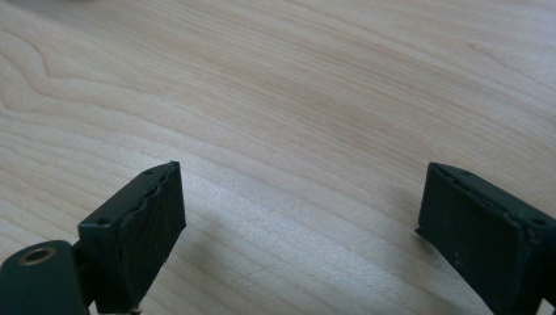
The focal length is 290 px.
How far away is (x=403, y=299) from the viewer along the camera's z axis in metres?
0.09

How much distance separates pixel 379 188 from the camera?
11.1cm

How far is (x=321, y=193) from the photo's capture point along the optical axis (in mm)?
111

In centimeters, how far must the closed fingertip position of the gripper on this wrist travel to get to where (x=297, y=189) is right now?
0.6

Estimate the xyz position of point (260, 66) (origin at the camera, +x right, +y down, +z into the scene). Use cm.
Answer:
(-0.9, -4.5, 14.2)

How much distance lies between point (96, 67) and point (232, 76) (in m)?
0.07

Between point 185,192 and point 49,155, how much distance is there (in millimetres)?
69

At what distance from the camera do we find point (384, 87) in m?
0.13

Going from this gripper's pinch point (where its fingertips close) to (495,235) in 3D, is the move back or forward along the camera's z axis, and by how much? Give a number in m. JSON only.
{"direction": "back", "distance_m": 0.049}

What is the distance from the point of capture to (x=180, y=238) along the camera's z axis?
0.11 metres

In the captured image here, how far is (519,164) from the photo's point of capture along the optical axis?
111 mm

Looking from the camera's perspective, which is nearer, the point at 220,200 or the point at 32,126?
the point at 220,200

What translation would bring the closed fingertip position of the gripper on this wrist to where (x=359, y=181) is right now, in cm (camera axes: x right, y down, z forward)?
(2.4, 0.3, 0.0)

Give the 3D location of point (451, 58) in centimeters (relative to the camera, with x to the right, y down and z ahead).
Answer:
(8.4, -4.8, 13.6)

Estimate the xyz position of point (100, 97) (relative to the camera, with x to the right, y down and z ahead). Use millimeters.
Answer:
(-88, -30, 141)

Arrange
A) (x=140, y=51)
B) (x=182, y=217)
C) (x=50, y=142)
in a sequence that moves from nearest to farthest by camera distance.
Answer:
(x=182, y=217) < (x=50, y=142) < (x=140, y=51)

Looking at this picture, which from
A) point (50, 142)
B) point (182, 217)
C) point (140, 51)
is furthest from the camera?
point (140, 51)

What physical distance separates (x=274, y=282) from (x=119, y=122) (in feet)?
0.33

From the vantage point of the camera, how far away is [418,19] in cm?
14.9

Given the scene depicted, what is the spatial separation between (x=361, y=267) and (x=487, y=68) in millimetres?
110

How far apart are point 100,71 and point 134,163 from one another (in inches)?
2.46

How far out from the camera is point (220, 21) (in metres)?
0.16

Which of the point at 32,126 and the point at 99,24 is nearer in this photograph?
the point at 32,126

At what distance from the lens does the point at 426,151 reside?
116 mm

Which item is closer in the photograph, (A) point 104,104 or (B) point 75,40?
(A) point 104,104

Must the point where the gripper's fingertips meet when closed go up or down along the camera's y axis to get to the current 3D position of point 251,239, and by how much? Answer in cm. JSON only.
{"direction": "down", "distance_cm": 2.4}

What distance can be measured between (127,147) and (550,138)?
0.18m
